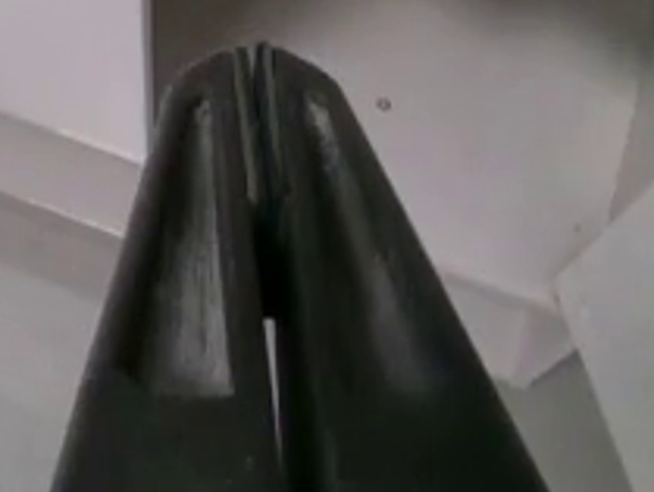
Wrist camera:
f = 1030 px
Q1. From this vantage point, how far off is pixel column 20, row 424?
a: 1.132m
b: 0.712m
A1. b

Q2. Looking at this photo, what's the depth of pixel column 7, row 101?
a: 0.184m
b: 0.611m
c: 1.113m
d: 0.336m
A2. b

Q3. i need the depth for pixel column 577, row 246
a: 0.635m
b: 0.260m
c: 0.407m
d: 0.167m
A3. a

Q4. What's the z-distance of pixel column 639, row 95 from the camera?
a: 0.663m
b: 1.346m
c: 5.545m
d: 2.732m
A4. a

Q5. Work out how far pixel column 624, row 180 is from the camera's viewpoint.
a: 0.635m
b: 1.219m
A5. a

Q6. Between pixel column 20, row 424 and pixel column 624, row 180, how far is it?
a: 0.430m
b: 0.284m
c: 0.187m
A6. a

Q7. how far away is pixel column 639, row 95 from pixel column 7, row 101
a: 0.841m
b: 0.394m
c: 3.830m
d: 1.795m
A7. b

